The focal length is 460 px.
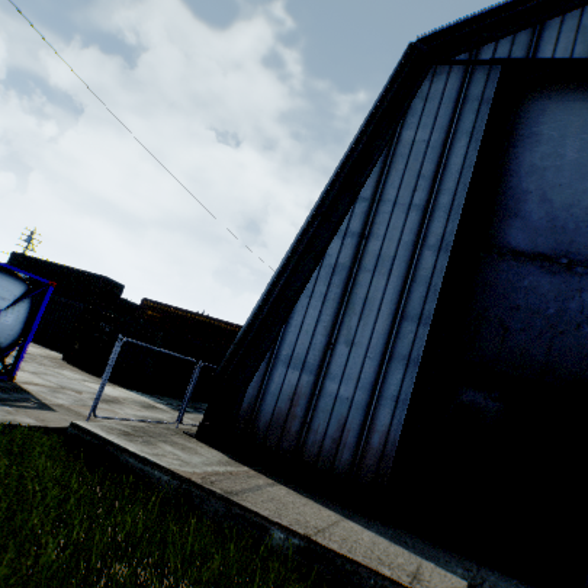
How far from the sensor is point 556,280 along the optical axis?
32.4ft

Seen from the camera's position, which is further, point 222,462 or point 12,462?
point 222,462

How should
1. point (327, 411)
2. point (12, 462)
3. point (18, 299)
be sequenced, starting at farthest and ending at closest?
point (18, 299), point (327, 411), point (12, 462)

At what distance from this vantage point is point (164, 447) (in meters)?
8.71

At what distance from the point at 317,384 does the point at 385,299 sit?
8.00 feet

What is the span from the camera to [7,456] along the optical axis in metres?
6.56

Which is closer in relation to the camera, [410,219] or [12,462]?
[12,462]

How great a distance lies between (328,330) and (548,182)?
5856mm

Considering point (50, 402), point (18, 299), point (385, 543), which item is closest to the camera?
point (385, 543)

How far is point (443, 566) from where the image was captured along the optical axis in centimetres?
715

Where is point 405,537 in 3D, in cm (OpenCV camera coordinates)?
(194, 427, 816)

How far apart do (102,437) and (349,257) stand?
6.56 metres

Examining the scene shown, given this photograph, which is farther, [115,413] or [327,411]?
[115,413]

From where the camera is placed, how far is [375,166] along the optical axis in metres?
11.6

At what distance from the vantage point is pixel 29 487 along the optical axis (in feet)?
17.3

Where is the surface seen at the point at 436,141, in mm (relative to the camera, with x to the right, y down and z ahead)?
(3367, -3623, 11239)

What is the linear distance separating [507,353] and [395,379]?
235cm

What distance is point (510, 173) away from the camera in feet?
35.8

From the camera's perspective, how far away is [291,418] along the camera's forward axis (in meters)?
10.4

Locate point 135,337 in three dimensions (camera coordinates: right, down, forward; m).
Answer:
(-7.36, 2.03, 21.23)

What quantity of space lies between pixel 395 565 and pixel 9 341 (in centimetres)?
1154

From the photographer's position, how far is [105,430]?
27.7 feet

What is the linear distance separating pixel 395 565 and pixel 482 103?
9.92 metres
